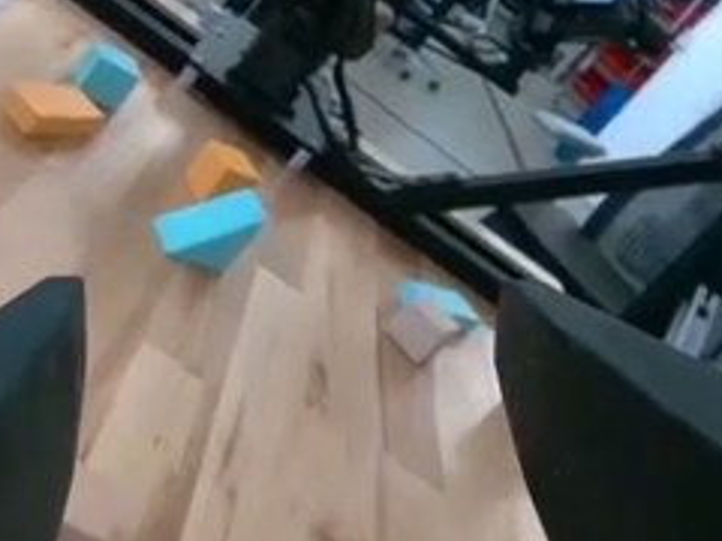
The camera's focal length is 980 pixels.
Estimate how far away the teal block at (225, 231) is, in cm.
53.8
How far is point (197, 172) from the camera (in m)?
0.597
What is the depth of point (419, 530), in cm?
45.0
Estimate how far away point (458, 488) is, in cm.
50.2
